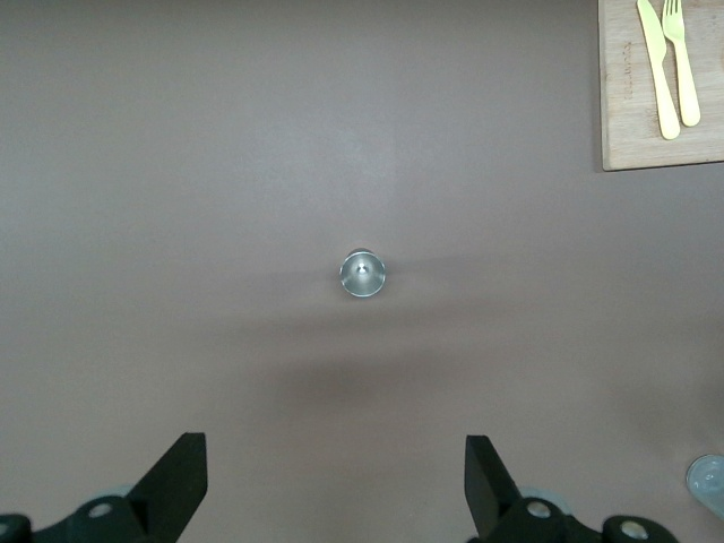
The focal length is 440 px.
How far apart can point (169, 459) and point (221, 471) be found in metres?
0.545

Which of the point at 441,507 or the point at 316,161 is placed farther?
the point at 441,507

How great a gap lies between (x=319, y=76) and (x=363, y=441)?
0.485 meters

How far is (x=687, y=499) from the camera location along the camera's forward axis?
63.4 centimetres

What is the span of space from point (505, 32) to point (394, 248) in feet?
0.988

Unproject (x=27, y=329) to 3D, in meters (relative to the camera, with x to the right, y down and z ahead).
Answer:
(-0.443, 0.070, 0.568)

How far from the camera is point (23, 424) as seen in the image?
0.585m

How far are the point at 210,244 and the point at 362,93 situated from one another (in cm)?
27.1

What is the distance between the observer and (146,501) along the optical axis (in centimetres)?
11.4

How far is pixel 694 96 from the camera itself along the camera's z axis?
0.533 metres

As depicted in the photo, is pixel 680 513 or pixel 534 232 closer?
pixel 534 232

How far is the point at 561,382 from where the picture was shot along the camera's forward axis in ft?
1.985

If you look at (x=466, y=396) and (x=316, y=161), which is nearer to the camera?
(x=316, y=161)

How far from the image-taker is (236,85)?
0.539 meters

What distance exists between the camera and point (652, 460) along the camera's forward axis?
62.5 centimetres

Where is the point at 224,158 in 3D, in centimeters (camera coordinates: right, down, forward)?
(-17.8, -14.7, 55.0)

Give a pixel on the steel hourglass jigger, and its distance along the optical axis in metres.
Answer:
(362, 274), 0.551 metres

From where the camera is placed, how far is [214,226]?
560mm
